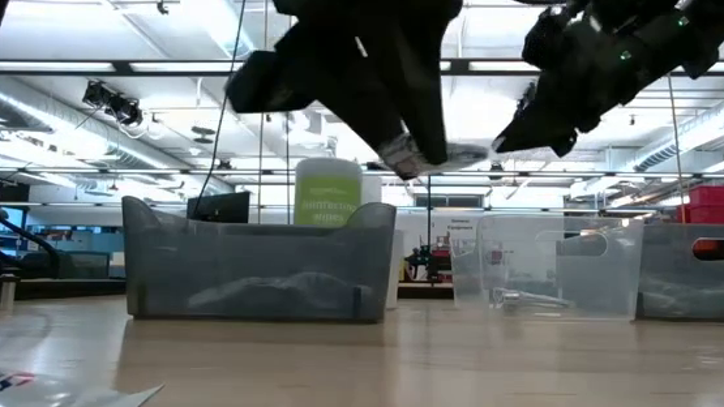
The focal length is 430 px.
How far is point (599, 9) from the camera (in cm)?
41.3
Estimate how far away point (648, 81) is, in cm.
40.0
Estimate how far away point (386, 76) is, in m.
0.187
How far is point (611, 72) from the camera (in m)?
0.319
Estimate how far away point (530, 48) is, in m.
0.431
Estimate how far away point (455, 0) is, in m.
0.196
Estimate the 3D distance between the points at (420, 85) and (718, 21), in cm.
36.7
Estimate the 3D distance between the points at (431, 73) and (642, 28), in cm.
30.1
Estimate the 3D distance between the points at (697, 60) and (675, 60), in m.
0.027
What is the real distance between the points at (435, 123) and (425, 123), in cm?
0.8
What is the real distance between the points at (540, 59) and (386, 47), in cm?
31.0
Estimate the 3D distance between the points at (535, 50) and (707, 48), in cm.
15.0
